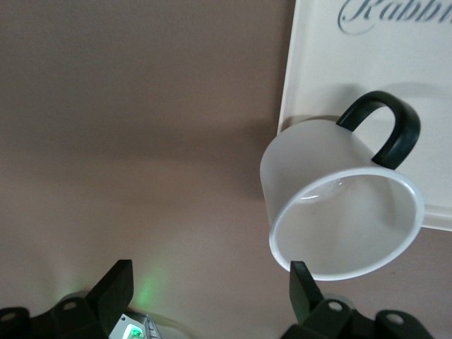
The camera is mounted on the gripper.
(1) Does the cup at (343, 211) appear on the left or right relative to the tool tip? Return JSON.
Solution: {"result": "right"}
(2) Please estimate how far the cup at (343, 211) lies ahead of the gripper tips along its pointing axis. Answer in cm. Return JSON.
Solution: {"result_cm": 7.5}
